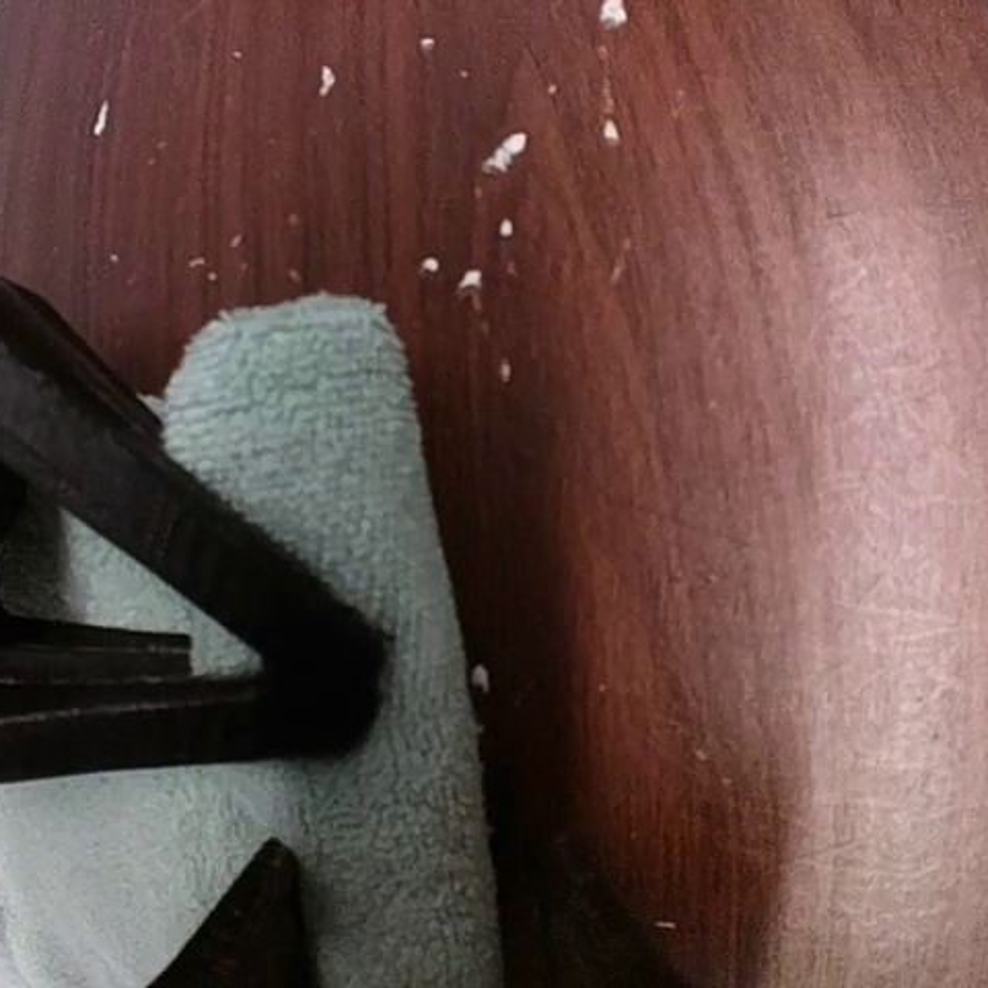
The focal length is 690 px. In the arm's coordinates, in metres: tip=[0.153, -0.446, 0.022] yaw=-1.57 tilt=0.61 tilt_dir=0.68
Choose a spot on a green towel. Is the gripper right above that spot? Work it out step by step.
Green towel: pixel (73, 884)
Where the gripper would land: (424, 873)
Gap right in the image ≈ -0.079 m
Gap up in the image ≈ -0.025 m
Image right, in the arm's axes = (cos(yaw), sin(yaw)) = (cos(-1.57), sin(-1.57)) = (0.001, -1.000)
Image up, in the arm's axes = (-sin(yaw), cos(yaw)) = (1.000, 0.001)
Move = gap right × image right + gap up × image up = -0.079 × (0.001, -1.000) + (-0.025) × (1.000, 0.001) = (-0.025, 0.079) m
Goal = tip + move = (0.153, -0.446) + (-0.025, 0.079) = (0.128, -0.367) m
Distance to move = √((-0.025)² + 0.079²) = 0.083 m
Lined up (within 0.02 m)? 0.083 ≥ 0.02, so no
